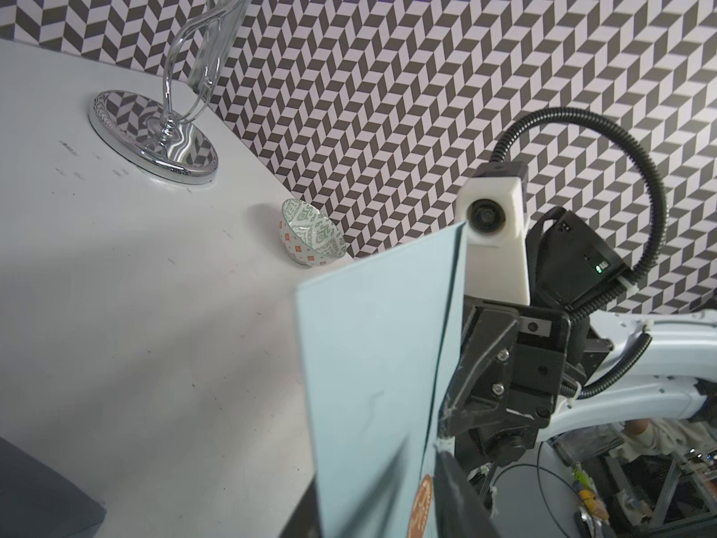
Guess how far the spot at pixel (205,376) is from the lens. The spot at pixel (205,376) lies at roughly 290 mm from the camera.
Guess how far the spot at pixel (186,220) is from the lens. The spot at pixel (186,220) lies at roughly 401 mm from the camera.
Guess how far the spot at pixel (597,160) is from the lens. The spot at pixel (597,160) lies at roughly 521 mm from the camera.
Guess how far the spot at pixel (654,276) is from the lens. The spot at pixel (654,276) lies at roughly 540 mm from the camera.
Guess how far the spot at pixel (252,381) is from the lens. The spot at pixel (252,381) lies at roughly 316 mm from the camera.
